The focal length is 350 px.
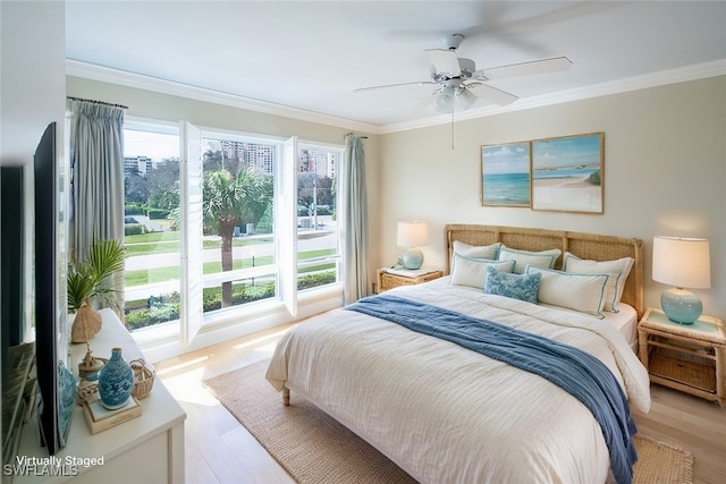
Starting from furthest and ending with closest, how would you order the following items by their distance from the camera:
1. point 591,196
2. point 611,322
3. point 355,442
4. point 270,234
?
point 270,234, point 591,196, point 611,322, point 355,442

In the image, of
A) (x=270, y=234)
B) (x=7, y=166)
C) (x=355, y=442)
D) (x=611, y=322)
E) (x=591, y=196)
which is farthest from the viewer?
(x=270, y=234)

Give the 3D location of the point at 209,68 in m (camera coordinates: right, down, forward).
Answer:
(-1.27, -1.43, 2.90)

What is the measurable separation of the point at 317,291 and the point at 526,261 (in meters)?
2.67

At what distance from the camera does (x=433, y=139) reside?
183 inches

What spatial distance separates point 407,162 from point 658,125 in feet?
8.95

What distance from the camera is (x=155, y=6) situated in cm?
197

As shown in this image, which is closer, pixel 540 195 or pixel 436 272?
pixel 540 195

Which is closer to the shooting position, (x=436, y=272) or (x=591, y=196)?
(x=591, y=196)

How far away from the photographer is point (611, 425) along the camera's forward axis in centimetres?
174

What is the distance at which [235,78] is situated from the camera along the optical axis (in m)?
3.15

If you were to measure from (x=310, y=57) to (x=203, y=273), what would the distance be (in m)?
2.46

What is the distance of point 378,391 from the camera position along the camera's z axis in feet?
6.33

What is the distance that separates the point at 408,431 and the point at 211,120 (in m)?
3.38

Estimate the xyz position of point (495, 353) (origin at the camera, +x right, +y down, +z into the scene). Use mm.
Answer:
(769, 647, 2041)

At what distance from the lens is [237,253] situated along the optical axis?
161 inches

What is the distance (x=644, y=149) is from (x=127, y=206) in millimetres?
4728

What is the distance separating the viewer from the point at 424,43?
2434 mm

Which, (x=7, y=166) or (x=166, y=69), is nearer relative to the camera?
(x=7, y=166)

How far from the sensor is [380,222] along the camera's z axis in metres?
5.45

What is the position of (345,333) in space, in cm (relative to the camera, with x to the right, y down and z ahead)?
(-12, 62, 237)

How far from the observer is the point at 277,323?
4348 millimetres

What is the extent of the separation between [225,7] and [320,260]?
3281 mm
